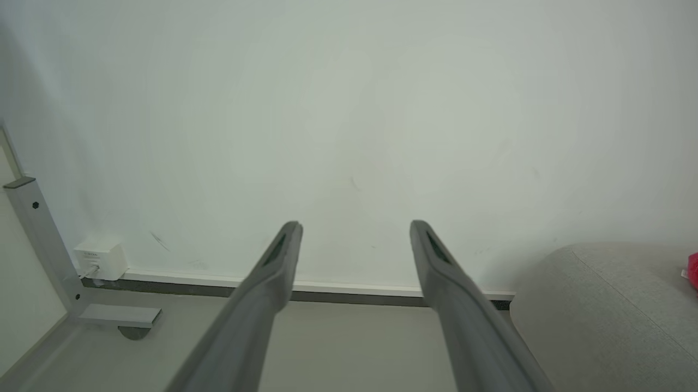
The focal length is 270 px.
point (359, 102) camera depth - 51.9 centimeters.
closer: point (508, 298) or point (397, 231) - Point (397, 231).
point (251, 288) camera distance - 7.4 centimeters.
